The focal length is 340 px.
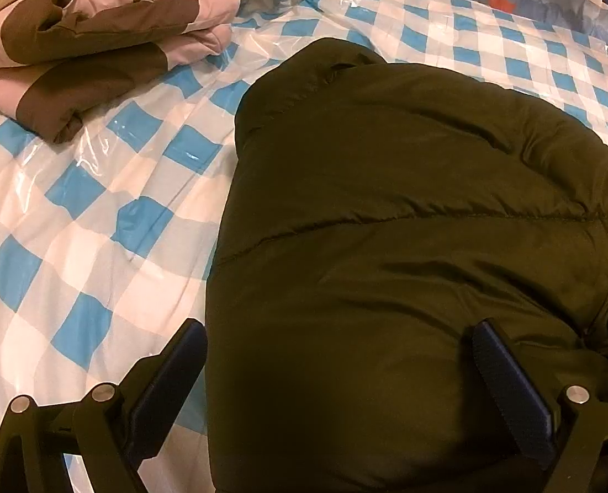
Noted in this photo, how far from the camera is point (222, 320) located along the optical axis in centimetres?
14.6

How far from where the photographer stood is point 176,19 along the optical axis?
0.33 meters

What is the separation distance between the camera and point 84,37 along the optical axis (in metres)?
0.23

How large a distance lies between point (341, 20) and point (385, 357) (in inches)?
24.04

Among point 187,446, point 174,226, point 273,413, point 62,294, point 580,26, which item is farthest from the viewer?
point 580,26

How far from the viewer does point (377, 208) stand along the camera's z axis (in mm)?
145

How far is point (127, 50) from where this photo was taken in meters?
0.32

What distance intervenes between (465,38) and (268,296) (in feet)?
2.33

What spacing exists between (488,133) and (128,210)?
30.1 cm

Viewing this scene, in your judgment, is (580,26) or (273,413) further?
(580,26)

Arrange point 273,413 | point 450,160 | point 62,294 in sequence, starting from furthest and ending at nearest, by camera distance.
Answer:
point 62,294, point 450,160, point 273,413

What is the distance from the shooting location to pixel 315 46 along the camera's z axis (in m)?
0.24

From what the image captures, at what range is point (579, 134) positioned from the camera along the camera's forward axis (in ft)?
0.51

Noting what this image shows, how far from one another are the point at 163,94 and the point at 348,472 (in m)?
0.45

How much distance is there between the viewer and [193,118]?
15.05 inches

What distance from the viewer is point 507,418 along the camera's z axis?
74 mm

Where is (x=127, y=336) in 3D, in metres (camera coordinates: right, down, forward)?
(-0.137, 0.069, 0.234)

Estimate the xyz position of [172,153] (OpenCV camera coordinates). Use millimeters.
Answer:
(-144, -98, 344)

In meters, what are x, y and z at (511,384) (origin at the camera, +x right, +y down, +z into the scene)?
(0.055, 0.039, 0.076)

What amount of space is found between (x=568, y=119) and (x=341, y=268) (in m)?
0.19

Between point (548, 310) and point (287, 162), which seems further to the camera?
point (287, 162)

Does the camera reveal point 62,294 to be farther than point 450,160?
Yes

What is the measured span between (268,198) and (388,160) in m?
0.06
